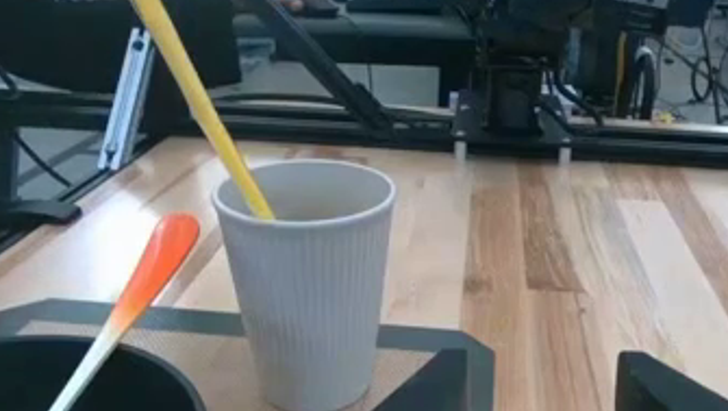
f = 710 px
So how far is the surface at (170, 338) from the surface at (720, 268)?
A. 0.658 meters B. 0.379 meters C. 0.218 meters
B.
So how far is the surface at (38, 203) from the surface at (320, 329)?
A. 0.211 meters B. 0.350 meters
B.
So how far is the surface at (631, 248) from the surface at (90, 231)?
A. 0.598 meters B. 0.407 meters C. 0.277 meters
B.
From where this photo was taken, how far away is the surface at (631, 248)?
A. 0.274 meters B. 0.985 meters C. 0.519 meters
C.
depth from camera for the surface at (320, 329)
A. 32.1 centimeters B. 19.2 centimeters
A.
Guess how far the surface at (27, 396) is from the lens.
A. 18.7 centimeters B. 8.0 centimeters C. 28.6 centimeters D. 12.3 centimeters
C.
